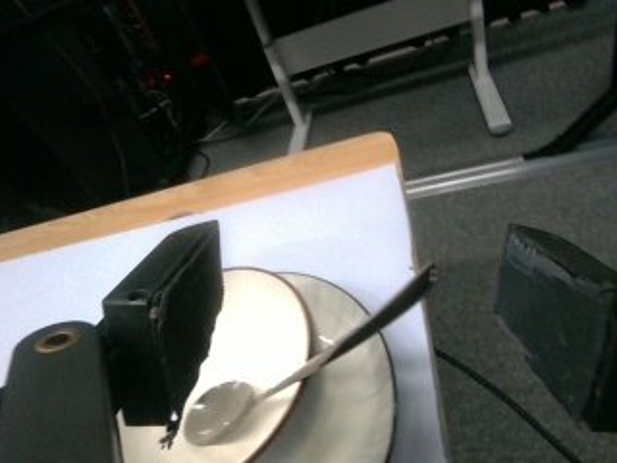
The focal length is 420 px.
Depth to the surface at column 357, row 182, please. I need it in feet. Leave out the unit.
1.2
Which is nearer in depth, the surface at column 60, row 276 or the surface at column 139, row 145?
surface at column 60, row 276
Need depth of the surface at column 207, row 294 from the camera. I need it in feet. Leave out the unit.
0.3
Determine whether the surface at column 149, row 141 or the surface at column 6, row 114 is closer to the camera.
surface at column 6, row 114
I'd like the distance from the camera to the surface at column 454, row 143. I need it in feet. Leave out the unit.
4.6
